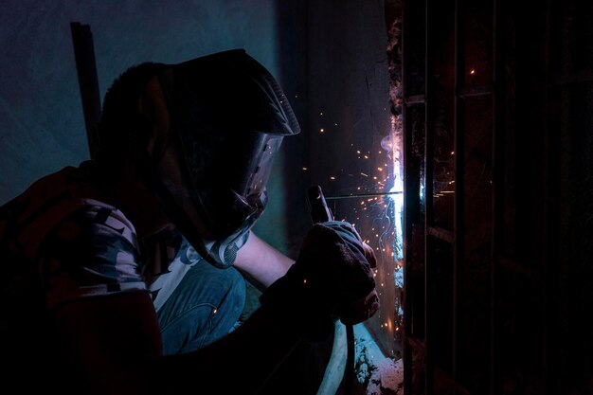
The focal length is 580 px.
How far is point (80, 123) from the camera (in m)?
1.269
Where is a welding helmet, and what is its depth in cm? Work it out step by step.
Position in the image: (214, 148)
Edge pixels: (206, 260), (222, 53)
Apparent size = √((222 − 206)² + (260 − 53)²) = 208 px
Actual size ≈ 28.4 cm
Distance = focal length × actual size ÷ apparent size = 580 × 28.4 ÷ 208 = 79.2 cm
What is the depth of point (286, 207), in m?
1.486
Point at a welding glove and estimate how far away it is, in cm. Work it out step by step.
Position in the image: (328, 280)
Edge pixels: (302, 333), (355, 230)
Apparent size = √((355 − 302)² + (333 − 230)²) = 116 px
Actual size ≈ 15.1 cm
Distance = focal length × actual size ÷ apparent size = 580 × 15.1 ÷ 116 = 75.5 cm
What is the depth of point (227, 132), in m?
0.800
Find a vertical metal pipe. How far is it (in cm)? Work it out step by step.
Position in the image: (87, 80)
Edge pixels: (80, 24), (94, 157)
Apparent size = √((94 − 80)² + (157 − 24)²) = 134 px
Actual size ≈ 28.5 cm
Distance = focal length × actual size ÷ apparent size = 580 × 28.5 ÷ 134 = 123.4 cm
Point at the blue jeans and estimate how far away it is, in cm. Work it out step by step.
Position in the image: (202, 308)
Edge pixels: (163, 352), (237, 270)
Apparent size = √((237 − 163)² + (352 − 270)²) = 110 px
Actual size ≈ 21.0 cm
Distance = focal length × actual size ÷ apparent size = 580 × 21.0 ÷ 110 = 110.7 cm
